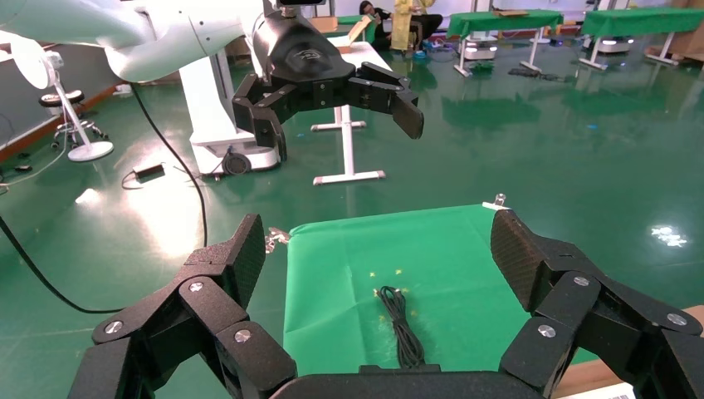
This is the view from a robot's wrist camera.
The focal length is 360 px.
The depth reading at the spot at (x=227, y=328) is 8 cm.
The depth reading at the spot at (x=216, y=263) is 11 cm.
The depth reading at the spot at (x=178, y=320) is 9 cm.
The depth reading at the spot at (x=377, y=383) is 7 cm.
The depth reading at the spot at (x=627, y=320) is 9 cm.
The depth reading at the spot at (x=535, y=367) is 7 cm.
